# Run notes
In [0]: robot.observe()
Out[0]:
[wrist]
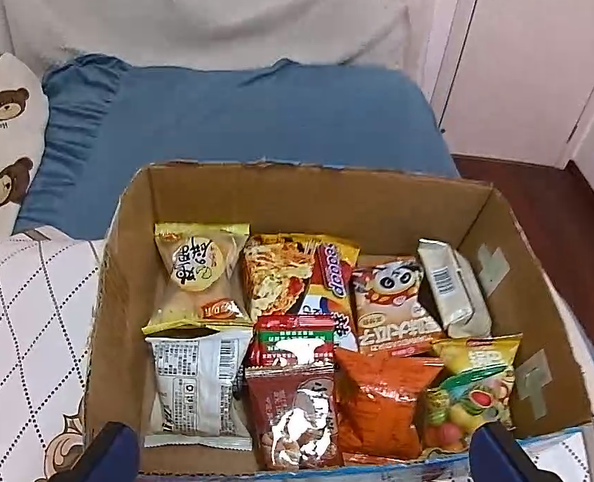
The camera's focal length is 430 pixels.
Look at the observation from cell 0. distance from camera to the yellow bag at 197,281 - 34.7 cm
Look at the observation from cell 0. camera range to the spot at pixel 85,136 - 115.2 cm
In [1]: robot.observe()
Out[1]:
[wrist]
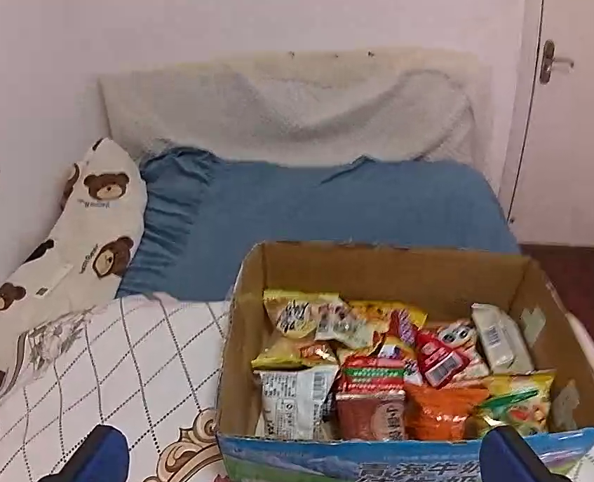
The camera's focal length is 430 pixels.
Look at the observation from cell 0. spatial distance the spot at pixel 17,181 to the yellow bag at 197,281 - 94.6 cm
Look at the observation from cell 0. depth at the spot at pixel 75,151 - 110.8 cm
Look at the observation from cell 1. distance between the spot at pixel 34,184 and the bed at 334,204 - 101.4 cm
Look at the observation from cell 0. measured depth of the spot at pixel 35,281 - 38.0 cm
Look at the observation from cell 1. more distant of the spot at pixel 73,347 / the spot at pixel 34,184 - the spot at pixel 34,184
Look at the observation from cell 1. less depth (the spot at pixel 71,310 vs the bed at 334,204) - the spot at pixel 71,310
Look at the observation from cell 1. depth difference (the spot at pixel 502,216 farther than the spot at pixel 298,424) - 97.4 cm
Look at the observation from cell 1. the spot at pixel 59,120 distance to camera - 136.7 cm
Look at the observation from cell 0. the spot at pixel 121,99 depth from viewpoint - 127.3 cm
